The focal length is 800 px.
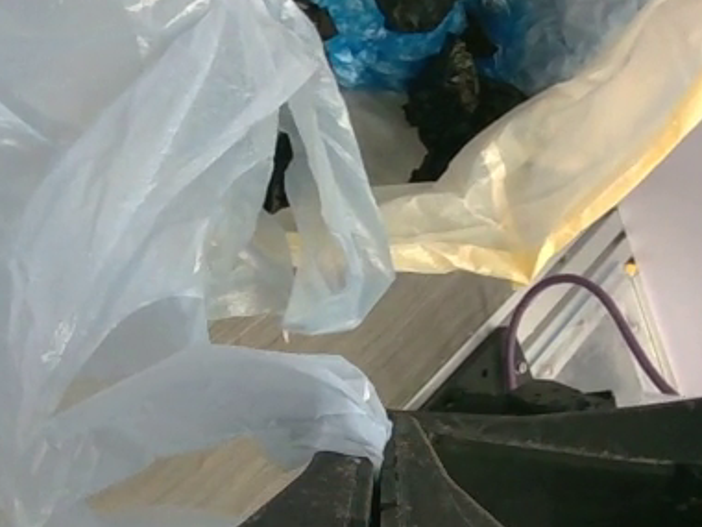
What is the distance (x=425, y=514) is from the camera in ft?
0.289

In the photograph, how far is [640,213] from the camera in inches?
29.67

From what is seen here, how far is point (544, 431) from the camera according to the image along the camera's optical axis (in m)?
0.174

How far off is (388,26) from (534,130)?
103 mm

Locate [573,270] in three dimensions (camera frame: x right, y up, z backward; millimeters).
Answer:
(201, -7, -711)

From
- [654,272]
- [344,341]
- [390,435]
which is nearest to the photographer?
[390,435]

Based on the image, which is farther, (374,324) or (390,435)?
(374,324)

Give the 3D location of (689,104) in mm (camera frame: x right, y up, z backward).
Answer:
(157, 73, -367)

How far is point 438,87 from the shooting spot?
49.2 cm

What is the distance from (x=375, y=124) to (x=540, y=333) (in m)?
0.249

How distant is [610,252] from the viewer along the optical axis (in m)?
0.754

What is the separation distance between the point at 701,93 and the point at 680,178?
36.9 centimetres

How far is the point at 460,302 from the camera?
604mm

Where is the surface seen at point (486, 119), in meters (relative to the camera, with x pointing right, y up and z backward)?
(0.081, 0.085, -0.478)

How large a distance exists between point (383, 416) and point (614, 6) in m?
0.418

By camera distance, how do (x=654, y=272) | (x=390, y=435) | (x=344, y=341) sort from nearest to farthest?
(x=390, y=435)
(x=344, y=341)
(x=654, y=272)

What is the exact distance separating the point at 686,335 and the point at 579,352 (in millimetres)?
151

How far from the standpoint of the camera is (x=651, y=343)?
0.797 m

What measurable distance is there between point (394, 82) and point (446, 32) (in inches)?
1.96

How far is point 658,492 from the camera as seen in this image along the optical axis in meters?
0.173

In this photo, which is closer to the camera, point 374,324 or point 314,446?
point 314,446

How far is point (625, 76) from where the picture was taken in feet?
1.323

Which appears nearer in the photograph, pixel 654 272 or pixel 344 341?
pixel 344 341
